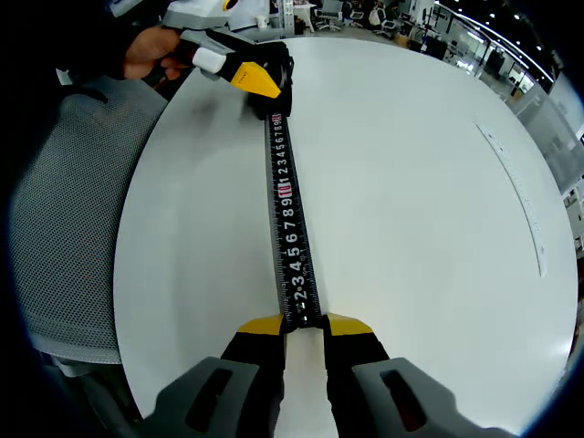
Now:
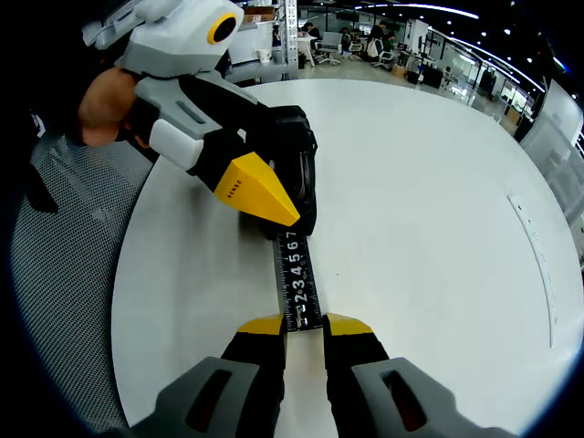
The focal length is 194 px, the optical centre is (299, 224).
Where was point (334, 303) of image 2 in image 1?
[304, 149]
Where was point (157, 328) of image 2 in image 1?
[168, 189]
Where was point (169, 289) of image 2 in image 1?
[183, 160]
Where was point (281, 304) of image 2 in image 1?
[266, 151]
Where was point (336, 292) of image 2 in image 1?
[306, 144]
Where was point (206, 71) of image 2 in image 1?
[219, 27]
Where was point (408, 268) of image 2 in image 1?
[363, 136]
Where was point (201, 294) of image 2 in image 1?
[209, 156]
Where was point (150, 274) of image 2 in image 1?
[168, 157]
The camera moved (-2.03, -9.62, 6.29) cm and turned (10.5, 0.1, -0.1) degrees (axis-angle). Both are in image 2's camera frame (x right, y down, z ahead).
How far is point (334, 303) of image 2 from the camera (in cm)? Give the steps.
Match in image 1: (304, 149)
Lens distortion: too large to triangulate
Depth by eye ~ 13.0 cm
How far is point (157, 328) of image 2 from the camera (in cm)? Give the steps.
Match in image 1: (168, 189)
Lens distortion: too large to triangulate
Depth by eye ~ 11.5 cm
